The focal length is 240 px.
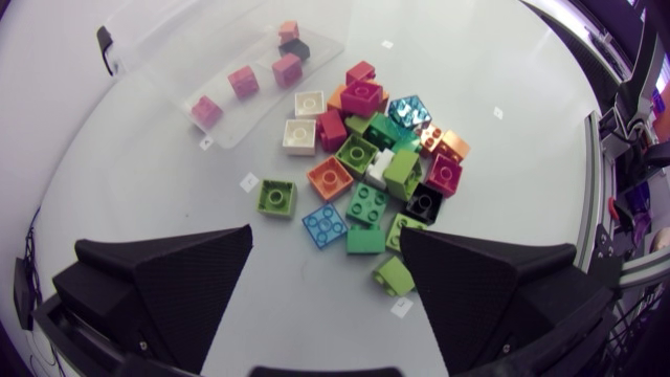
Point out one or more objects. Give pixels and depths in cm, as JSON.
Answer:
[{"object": "container", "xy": [157, 52], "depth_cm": 10.2}]

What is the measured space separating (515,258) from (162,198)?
318mm

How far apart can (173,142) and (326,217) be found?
22.9 centimetres

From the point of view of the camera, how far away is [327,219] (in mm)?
207

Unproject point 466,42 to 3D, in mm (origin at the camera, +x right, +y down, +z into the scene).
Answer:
(255, -232, 328)

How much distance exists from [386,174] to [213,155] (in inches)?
7.78

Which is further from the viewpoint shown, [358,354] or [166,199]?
[166,199]

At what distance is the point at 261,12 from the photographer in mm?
157

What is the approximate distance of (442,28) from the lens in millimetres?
342

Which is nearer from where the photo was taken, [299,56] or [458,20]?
[299,56]

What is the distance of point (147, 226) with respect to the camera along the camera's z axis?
0.750 ft

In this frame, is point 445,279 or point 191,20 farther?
point 191,20

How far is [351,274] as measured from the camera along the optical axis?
0.204 metres

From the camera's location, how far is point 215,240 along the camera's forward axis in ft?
0.238

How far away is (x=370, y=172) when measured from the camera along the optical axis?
0.214 m

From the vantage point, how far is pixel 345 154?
0.237 meters

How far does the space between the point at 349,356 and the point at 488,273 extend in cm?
19.5

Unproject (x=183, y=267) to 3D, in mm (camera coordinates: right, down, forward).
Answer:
(-39, 27, 54)
